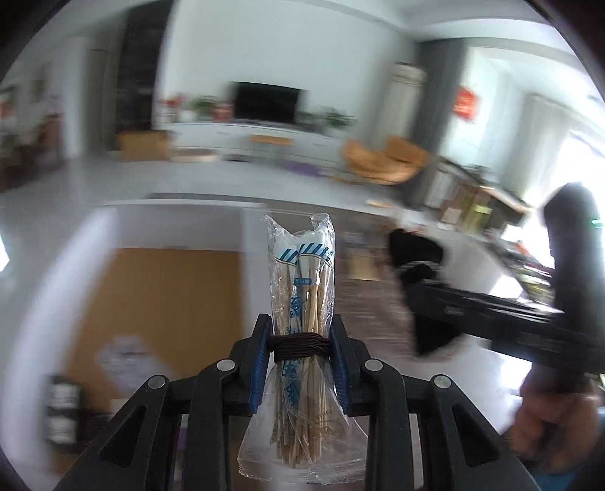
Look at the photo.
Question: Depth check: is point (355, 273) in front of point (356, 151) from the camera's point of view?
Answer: Yes.

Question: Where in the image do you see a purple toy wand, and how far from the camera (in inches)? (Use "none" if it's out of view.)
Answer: none

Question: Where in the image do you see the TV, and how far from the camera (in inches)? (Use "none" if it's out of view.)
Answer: (267, 101), 95 inches

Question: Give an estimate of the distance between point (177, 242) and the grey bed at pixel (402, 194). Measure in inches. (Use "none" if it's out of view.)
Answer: none

